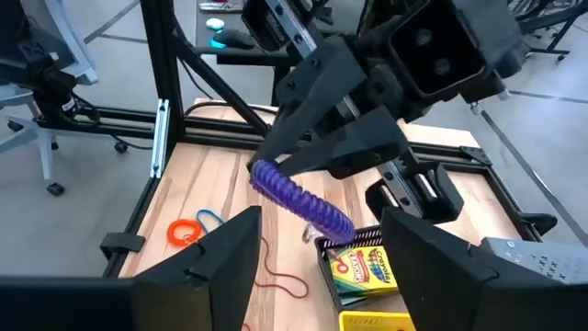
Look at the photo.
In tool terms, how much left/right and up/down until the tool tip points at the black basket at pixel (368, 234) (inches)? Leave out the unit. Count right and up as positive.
[4.4, -8.9]
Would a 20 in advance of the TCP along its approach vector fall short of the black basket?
Nope.
